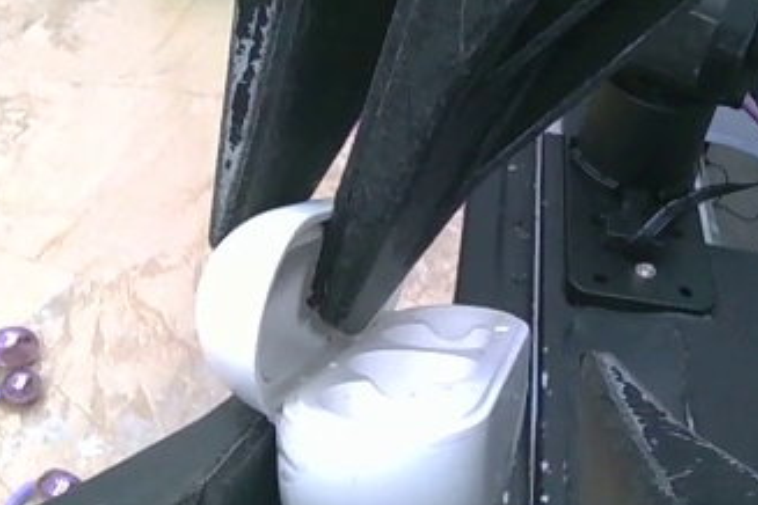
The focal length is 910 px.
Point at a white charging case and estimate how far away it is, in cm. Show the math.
Position in the image: (399, 413)
Opposite edges: (195, 312), (500, 497)
Size in pixels = sqrt((500 - 195)**2 + (497 - 312)**2) = 357 px
True size ~ 4.1 cm
Depth = focal length * true size / size in pixels = 910 * 4.1 / 357 = 10.5 cm
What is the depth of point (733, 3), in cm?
37.3
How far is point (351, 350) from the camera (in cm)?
11.7
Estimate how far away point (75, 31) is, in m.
0.502
